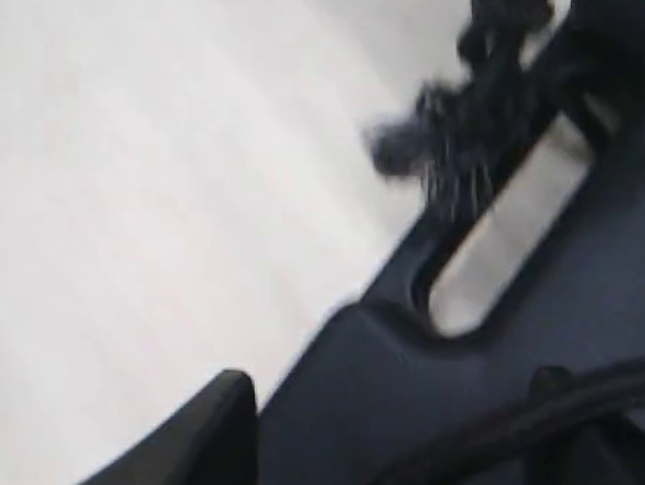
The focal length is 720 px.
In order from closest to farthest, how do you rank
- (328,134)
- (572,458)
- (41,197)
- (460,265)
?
(572,458) → (460,265) → (328,134) → (41,197)

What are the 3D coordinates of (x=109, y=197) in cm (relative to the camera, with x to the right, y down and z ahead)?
(-9.7, -2.1, 33.8)

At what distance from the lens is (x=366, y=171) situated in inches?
11.61

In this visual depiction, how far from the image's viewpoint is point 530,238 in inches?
10.31

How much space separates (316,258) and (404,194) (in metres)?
0.044

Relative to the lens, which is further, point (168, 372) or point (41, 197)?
point (41, 197)

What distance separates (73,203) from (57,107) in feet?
0.182

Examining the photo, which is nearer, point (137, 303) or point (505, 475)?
point (505, 475)

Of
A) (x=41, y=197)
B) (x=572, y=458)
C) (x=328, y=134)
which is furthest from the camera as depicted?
(x=41, y=197)

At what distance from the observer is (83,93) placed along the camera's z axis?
0.364 m

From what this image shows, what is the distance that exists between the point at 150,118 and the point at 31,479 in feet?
0.543

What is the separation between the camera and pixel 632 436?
9.0 centimetres

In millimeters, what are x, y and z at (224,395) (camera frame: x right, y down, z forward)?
(-14, 22, 104)

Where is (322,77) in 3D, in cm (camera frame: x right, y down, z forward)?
(0.0, -7.2, 31.6)

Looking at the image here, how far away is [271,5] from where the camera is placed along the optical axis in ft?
1.112

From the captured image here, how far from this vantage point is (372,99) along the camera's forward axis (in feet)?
0.999

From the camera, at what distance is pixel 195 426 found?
95mm

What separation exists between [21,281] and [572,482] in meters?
0.302

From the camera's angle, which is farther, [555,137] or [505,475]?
[555,137]

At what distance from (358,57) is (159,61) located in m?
0.102

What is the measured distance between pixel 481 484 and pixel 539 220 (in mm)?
117

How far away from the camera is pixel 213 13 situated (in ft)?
1.147

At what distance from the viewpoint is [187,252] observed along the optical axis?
1.030ft
